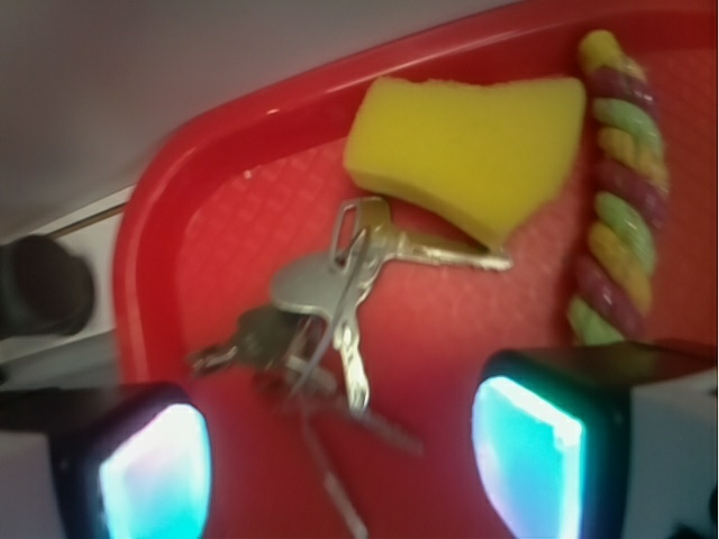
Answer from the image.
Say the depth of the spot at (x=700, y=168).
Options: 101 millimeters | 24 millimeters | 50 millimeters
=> 101 millimeters
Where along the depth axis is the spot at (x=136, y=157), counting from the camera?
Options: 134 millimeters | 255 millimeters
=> 134 millimeters
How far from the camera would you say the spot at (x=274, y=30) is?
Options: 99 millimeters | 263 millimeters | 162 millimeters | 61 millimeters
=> 99 millimeters
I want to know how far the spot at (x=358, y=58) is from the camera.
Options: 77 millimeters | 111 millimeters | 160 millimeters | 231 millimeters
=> 111 millimeters
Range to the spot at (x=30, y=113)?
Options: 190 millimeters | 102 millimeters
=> 102 millimeters
